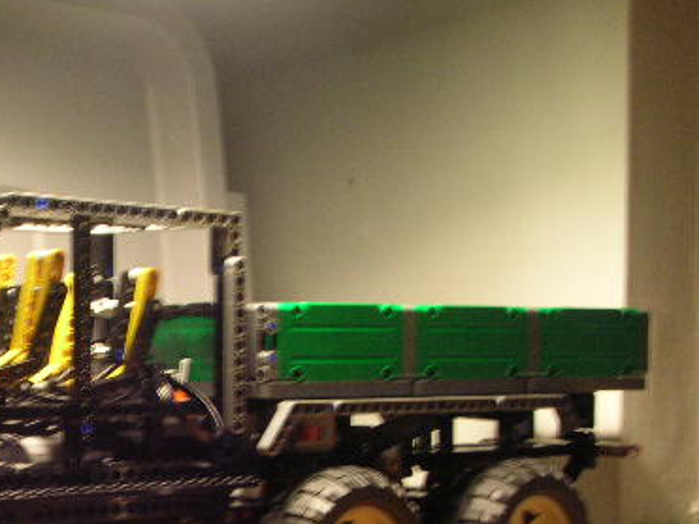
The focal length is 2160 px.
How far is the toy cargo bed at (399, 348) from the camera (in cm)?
122.1
